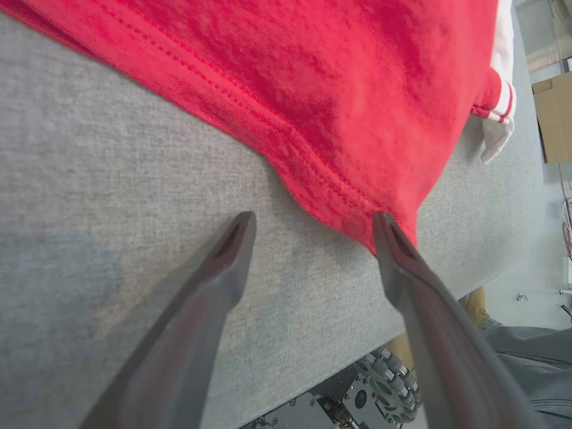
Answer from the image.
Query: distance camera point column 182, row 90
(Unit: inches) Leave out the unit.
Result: 3.6
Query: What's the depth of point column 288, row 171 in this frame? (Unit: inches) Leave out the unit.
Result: 4.4
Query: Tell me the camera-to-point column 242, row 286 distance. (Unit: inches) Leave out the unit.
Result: 3.6
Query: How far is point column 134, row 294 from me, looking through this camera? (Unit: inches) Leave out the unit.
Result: 3.6
